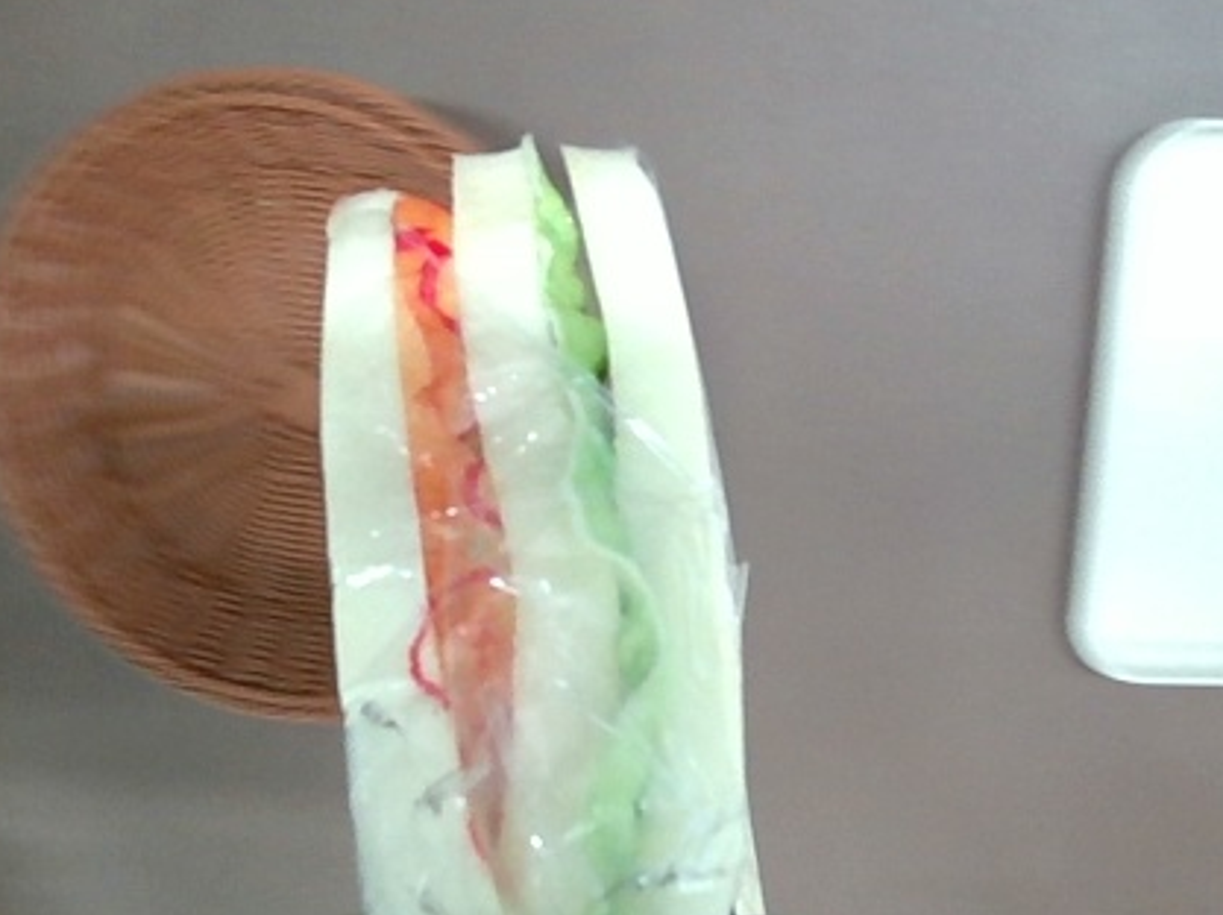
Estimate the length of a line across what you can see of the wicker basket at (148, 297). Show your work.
Actual span ~ 27.3 cm
Opposite edges: (122, 648), (258, 71)
Apparent span = sqrt((258 - 122)**2 + (648 - 71)**2) = 593 px
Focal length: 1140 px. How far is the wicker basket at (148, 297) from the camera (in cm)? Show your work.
Distance = focal length * actual span / apparent span = 1140 * 27.3 / 593 = 52.5 cm
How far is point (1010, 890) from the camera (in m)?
0.607
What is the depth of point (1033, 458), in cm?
54.3
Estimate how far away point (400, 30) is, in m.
0.508
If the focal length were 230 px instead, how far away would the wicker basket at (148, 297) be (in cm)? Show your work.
Distance = focal length * actual span / apparent span = 230 * 27.3 / 593 = 10.6 cm
